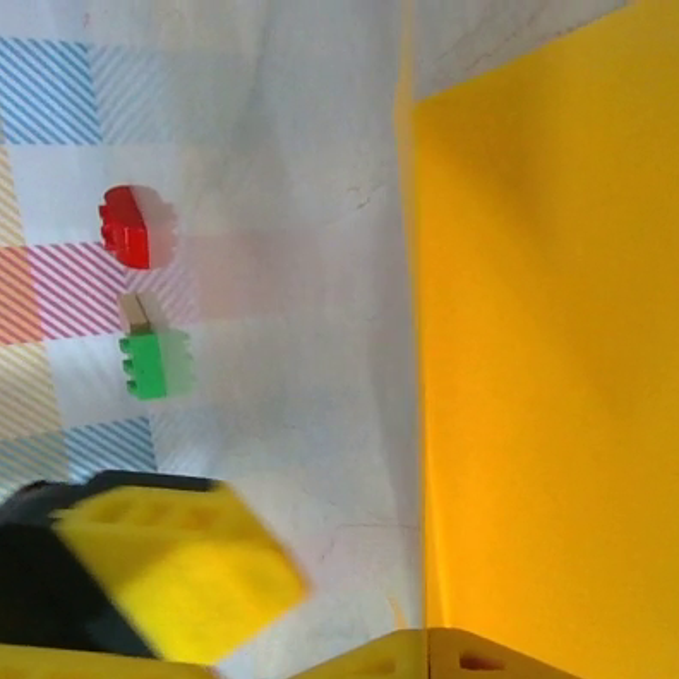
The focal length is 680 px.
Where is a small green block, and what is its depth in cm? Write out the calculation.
Pixel: (155, 362)
Endpoints: (138, 332), (149, 400)
Span in pixels = √((149 - 138)² + (400 - 332)²) = 69 px
Actual span ≈ 4.9 cm
Depth = focal length · actual span / span in pixels = 680 · 4.9 / 69 = 48.3 cm
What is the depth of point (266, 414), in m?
0.270
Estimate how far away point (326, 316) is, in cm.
19.5
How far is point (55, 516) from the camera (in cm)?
16.7
